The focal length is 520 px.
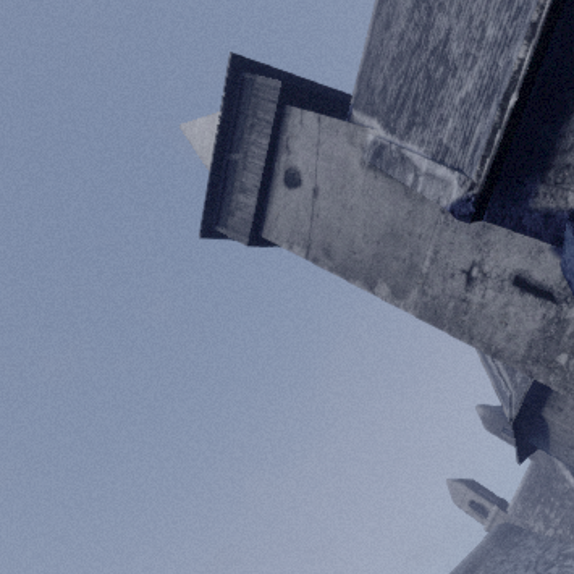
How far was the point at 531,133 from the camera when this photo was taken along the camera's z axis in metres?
5.93

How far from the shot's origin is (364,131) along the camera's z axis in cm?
1063

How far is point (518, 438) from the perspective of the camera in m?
13.4

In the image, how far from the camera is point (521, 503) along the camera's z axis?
91.2ft

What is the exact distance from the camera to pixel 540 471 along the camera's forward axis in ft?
87.7

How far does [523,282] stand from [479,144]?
10.9 ft

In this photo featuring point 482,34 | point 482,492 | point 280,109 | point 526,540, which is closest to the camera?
point 482,34

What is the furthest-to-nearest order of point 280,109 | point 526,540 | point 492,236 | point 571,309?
point 526,540
point 280,109
point 492,236
point 571,309

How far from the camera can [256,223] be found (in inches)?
512

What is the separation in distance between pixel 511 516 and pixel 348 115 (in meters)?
26.2

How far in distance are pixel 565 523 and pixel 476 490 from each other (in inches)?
285

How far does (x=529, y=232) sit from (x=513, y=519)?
28391 mm

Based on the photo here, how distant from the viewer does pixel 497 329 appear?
875 cm

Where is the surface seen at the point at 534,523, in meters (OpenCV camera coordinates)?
(13.46, 12.81, 26.02)

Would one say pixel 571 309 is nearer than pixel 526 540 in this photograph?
Yes

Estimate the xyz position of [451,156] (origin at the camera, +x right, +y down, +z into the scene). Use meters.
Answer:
(2.27, -1.75, 7.13)

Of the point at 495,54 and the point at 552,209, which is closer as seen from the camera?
the point at 552,209

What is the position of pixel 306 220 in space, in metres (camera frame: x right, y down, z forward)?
(0.49, -1.45, 11.94)

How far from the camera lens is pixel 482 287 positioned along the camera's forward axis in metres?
8.92

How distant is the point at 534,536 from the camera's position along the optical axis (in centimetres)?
2526

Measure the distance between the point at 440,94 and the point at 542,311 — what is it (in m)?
3.74

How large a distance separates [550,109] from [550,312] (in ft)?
11.7

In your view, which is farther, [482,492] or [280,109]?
[482,492]
